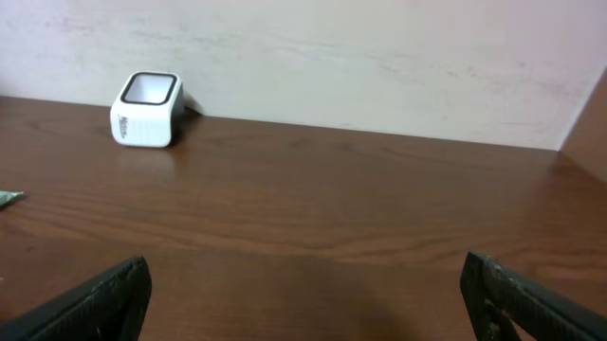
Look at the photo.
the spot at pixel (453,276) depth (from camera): 31.9 cm
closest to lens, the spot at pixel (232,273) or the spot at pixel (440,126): the spot at pixel (232,273)
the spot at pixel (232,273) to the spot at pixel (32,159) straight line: 35.0 cm
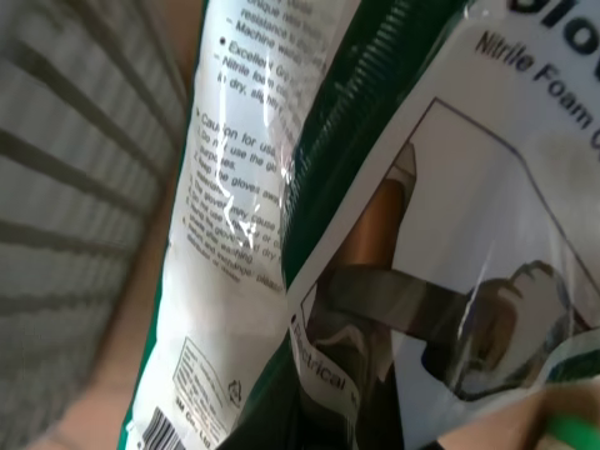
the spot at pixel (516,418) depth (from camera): 36.0 cm
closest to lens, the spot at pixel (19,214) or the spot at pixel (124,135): the spot at pixel (19,214)
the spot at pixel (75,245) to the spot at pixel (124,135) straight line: 7.7 cm
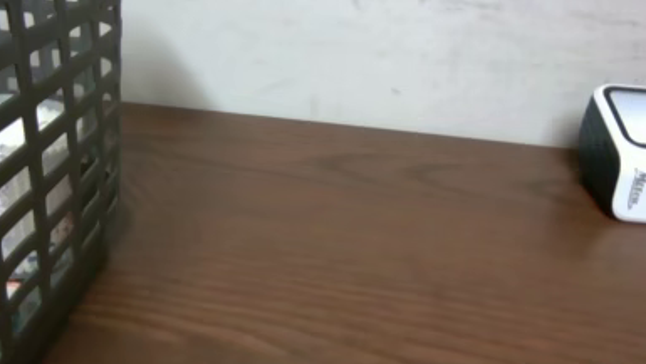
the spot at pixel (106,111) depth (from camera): 33.0 cm
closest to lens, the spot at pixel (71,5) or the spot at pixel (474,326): the spot at pixel (71,5)
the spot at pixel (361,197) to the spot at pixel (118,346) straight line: 24.6 cm
